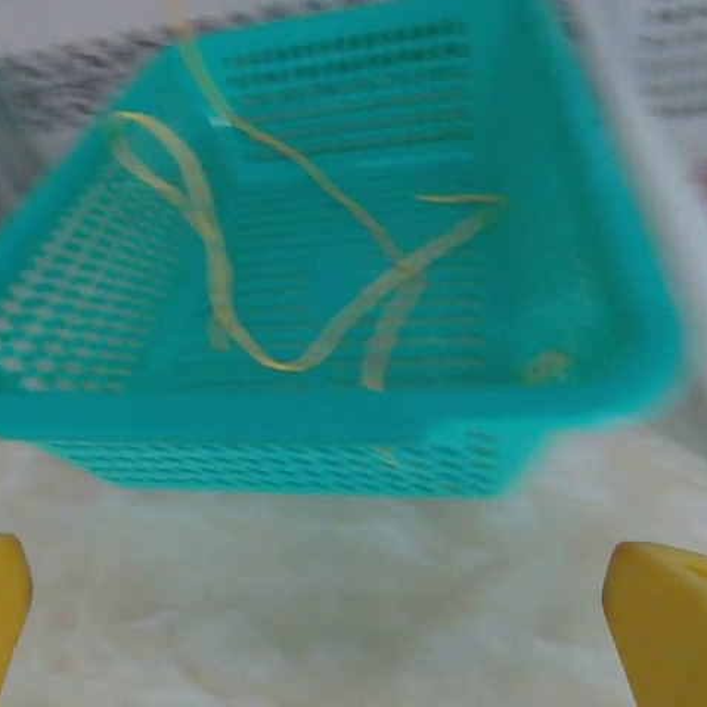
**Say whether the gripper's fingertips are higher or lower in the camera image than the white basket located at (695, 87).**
The gripper's fingertips are lower in the camera image.

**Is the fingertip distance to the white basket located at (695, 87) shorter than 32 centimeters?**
no

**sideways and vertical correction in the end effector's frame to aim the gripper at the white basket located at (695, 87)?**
It's 24.4 centimeters right and 6.6 centimeters up.

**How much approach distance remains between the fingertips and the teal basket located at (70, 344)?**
Looks like 18.4 centimeters.

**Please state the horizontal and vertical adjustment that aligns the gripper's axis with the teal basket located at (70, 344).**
Move 11.8 centimeters left and 4.5 centimeters down.

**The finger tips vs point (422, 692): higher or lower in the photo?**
In the photo, the finger tips appear higher than point (422, 692).

